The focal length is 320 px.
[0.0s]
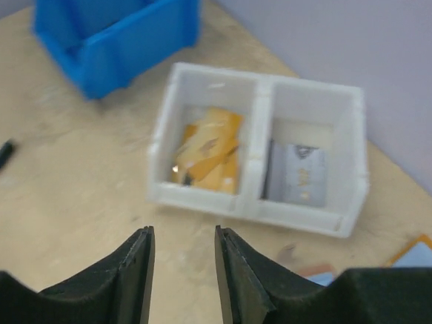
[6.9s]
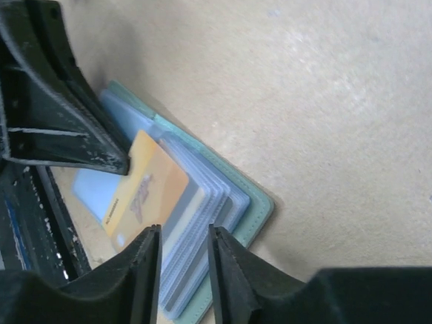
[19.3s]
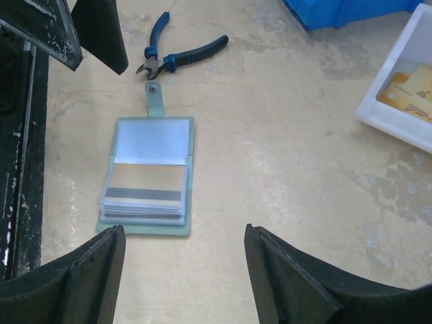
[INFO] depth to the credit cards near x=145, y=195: 358 millimeters
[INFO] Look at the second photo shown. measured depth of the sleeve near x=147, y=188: 203 millimeters
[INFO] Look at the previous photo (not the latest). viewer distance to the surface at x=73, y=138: 205 millimeters
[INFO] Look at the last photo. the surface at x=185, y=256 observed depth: 345 millimeters
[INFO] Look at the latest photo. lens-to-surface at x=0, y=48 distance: 438 millimeters
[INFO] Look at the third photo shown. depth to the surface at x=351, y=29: 538 millimeters
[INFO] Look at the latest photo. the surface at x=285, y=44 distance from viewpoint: 519 millimeters
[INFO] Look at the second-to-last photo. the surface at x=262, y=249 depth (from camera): 176 millimeters
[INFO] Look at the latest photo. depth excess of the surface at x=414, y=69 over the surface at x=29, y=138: 72 millimeters
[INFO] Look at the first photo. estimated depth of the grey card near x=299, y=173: 444 millimeters
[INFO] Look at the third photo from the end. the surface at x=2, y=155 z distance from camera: 424 millimeters
